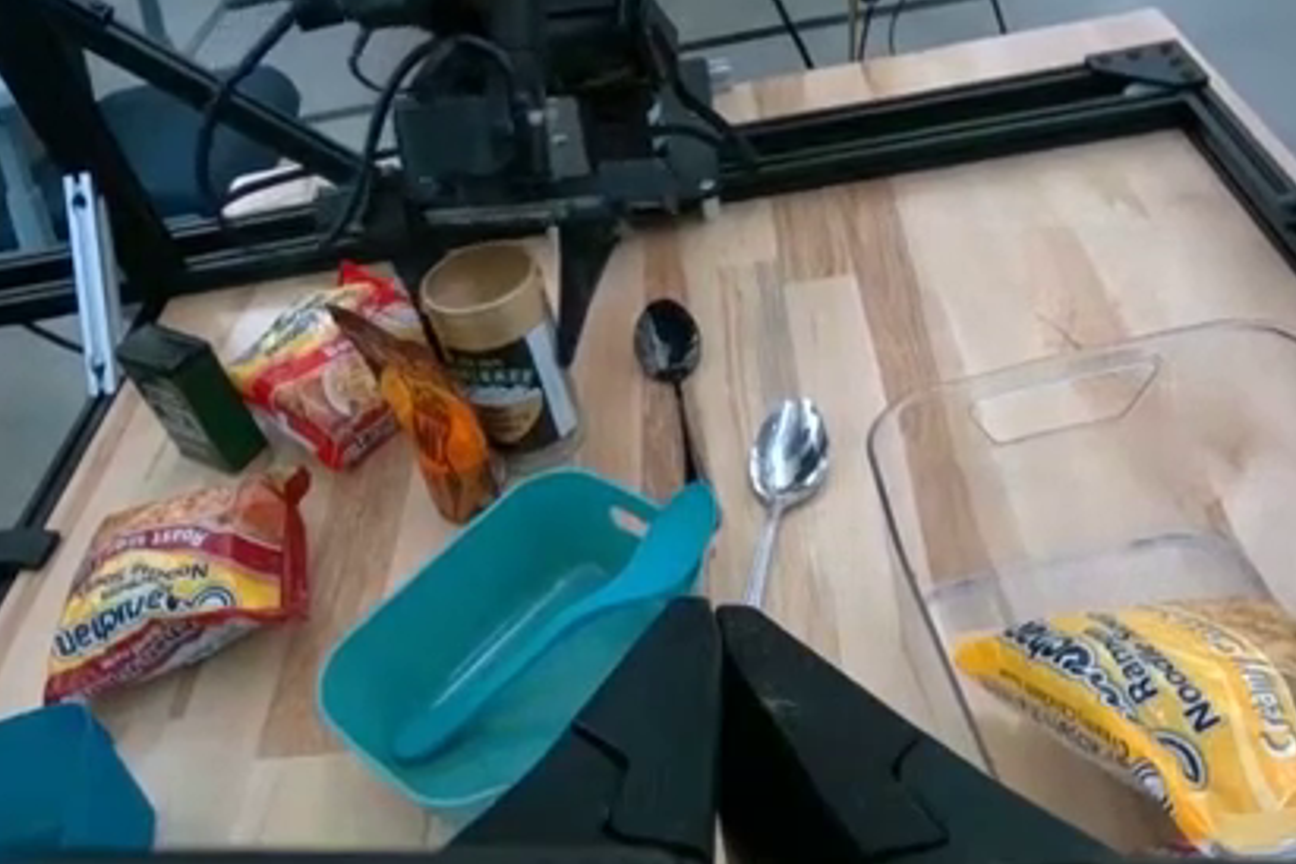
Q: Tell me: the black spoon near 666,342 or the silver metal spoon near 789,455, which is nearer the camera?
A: The silver metal spoon.
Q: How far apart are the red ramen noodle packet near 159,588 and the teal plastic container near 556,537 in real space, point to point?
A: ~18.7cm.
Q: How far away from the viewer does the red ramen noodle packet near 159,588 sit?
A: ~47.6cm.
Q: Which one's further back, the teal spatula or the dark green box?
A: The dark green box.
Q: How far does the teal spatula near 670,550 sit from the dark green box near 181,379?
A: ~30.8cm.
